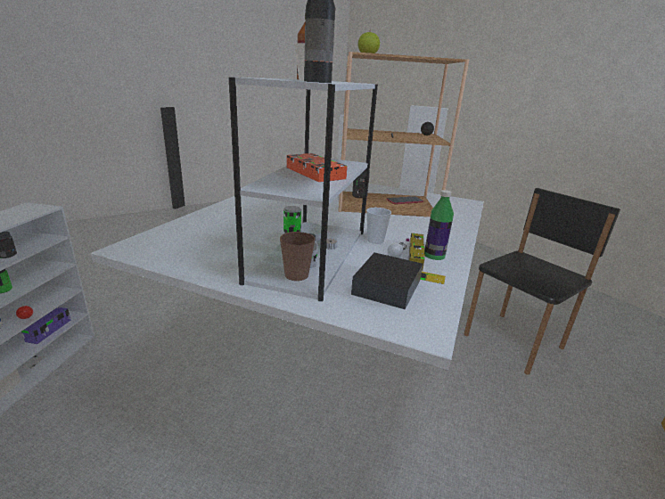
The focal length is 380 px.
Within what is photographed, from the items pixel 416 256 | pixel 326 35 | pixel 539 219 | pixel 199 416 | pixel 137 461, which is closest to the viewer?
pixel 326 35

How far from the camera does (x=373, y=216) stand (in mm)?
1242

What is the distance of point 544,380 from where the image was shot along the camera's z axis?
194.8 cm

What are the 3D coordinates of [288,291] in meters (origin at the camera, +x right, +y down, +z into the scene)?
(-0.111, 0.106, 0.962)

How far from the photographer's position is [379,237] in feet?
4.184

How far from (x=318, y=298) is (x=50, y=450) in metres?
1.325

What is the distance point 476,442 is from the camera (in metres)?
1.589

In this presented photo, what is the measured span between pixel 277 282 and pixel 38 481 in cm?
120.4

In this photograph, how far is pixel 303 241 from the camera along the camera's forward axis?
102.8 centimetres

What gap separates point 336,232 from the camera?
4.369ft

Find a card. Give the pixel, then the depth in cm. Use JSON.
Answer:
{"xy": [432, 277], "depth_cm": 108.7}

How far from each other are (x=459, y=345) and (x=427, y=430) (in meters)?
0.675

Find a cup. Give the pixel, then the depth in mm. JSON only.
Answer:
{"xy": [297, 254], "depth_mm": 957}

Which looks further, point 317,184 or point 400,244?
point 400,244

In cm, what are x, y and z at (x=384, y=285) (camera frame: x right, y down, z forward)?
(12.7, 8.7, 92.5)

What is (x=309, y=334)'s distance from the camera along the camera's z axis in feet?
7.187

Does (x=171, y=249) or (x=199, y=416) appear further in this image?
(x=199, y=416)

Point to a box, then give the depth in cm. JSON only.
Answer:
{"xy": [416, 248], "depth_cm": 117.8}

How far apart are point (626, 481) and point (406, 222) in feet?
4.290

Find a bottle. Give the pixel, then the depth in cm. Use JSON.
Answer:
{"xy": [439, 228], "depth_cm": 115.5}

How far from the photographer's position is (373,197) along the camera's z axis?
5.808 ft
